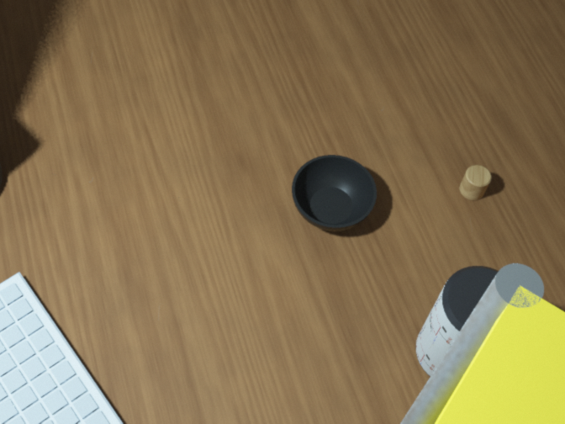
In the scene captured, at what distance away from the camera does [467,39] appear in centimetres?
92.7

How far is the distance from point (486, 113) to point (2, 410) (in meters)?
0.583

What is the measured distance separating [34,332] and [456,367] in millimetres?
512

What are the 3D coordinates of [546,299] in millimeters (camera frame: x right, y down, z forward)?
(257, 85, 764)

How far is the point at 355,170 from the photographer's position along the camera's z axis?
2.625 feet

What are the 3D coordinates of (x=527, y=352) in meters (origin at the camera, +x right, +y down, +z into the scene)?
(0.073, 0.041, 0.232)

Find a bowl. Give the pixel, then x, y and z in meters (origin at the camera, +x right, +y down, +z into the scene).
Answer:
(334, 192), at (0.054, -0.020, 0.811)

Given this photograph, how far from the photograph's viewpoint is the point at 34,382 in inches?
27.02

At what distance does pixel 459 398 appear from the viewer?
224 millimetres

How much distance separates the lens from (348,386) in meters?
0.713

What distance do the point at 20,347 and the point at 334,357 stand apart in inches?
11.23

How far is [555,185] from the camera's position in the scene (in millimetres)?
830

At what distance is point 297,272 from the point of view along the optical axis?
768mm

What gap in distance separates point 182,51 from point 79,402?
420 mm

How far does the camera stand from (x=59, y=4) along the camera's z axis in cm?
93.1

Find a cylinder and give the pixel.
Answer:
[475,182]
